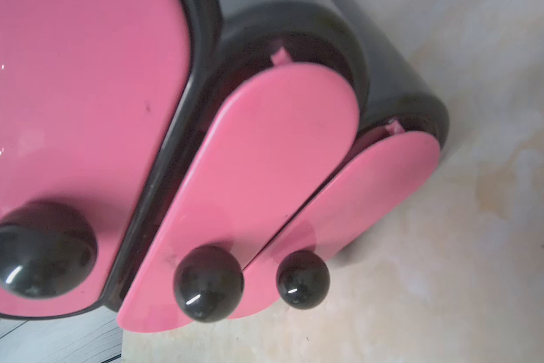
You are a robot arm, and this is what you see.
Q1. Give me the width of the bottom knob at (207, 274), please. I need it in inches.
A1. 1.1

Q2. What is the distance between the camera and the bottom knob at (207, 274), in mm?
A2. 113

